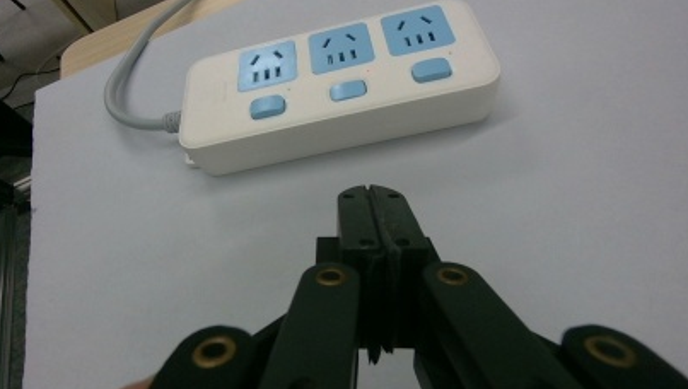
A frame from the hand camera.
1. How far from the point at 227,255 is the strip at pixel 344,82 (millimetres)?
~105 mm
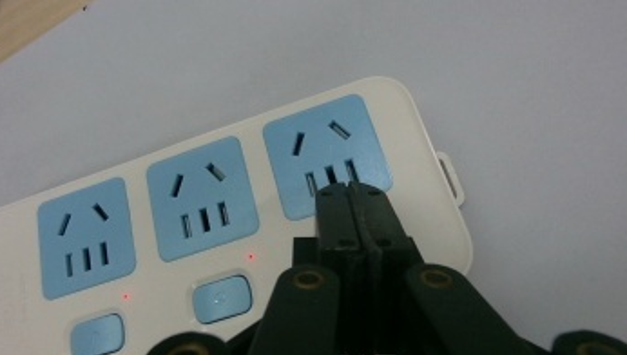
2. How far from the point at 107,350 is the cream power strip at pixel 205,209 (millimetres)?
~52 mm
